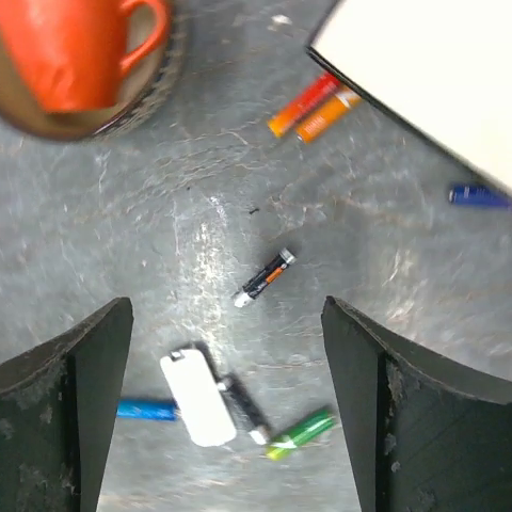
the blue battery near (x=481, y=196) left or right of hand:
right
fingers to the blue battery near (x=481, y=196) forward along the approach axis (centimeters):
7
